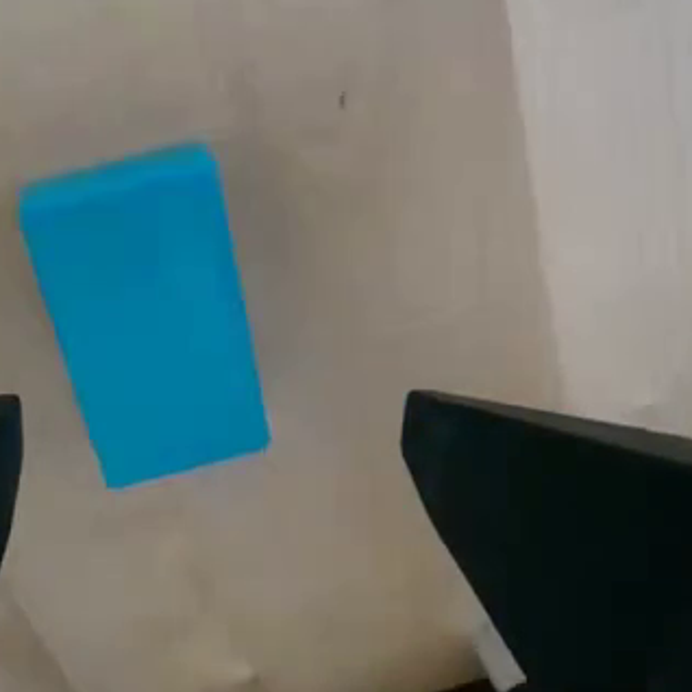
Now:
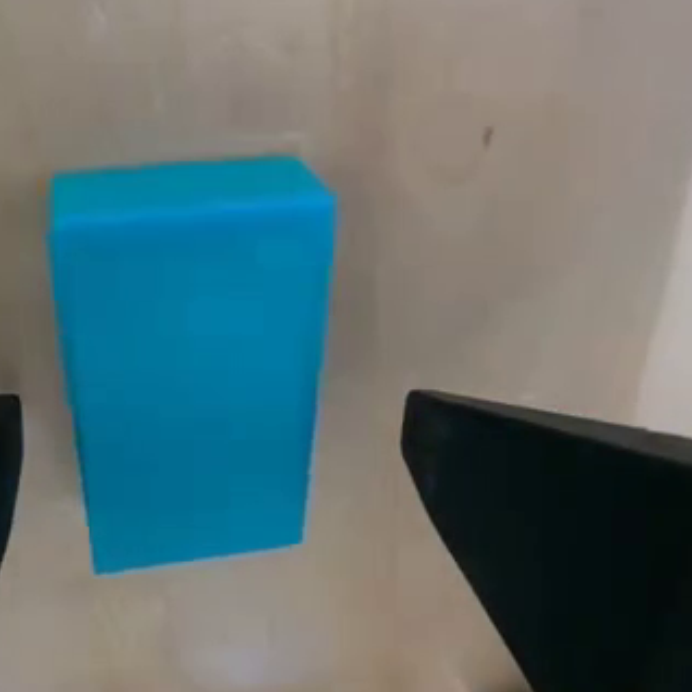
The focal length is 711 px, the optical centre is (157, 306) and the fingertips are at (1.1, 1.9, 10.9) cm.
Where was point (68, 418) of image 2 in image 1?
[65, 375]
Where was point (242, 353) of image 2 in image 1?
[175, 289]
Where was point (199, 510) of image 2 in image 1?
[177, 424]
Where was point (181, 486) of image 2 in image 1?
[159, 405]
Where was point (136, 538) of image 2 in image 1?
[136, 457]
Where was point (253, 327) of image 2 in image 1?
[178, 268]
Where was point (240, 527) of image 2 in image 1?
[213, 435]
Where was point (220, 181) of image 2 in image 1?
[140, 166]
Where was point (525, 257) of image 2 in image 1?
[404, 191]
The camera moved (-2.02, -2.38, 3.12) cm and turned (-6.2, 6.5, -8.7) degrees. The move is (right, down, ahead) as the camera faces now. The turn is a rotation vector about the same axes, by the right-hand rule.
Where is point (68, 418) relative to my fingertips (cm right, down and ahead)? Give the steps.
Match in image 1: (65, 375)
Lens distortion: small
With the camera's turn undone = (65, 375) rotated by (6.2, -6.5, 8.7) degrees = (-22, 278)
Parallax in y = 278 - 418 = -140 px
Pixels from centre = 278 - 306 = -28 px
Depth = (focal length * move down - pixels from centre * move ahead) / parallax = (711 * (-2.38) - (-28) * 3.12) / (-140) = (-1692.18 - (-87.36)) / (-140) = -1604.82 / (-140) = 11.5 cm
Right of the camera = (x - centre x) * depth / focal length = (68 - 157) * 11.5 / 711 = -1.4 cm
Down from the camera = (y - centre y) * depth / focal length = (418 - 306) * 11.5 / 711 = 1.8 cm
From the fingertips = (right, down, depth) - fingertips = (-1.4, 1.8, 11.5) - (1.1, 1.9, 10.9) = (-2.5, -0.1, 0.6) cm
If I closed now, would that point be between the fingertips? maybe
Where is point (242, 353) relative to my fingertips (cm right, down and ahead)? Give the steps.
Match in image 1: (175, 289)
Lens distortion: small
With the camera's turn undone = (175, 289) rotated by (6.2, -6.5, 8.7) degrees = (103, 208)
Parallax in y = 208 - 353 = -145 px
Pixels from centre = 208 - 306 = -98 px
Depth = (focal length * move down - pixels from centre * move ahead) / parallax = (711 * (-2.38) - (-98) * 3.12) / (-145) = (-1692.18 - (-305.76)) / (-145) = -1386.42 / (-145) = 9.6 cm
Right of the camera = (x - centre x) * depth / focal length = (242 - 157) * 9.6 / 711 = 1.1 cm
Down from the camera = (y - centre y) * depth / focal length = (353 - 306) * 9.6 / 711 = 0.6 cm
From the fingertips = (right, down, depth) - fingertips = (1.1, 0.6, 9.6) - (1.1, 1.9, 10.9) = (0.0, -1.3, -1.3) cm
If I closed now, would that point be between the fingertips? maybe
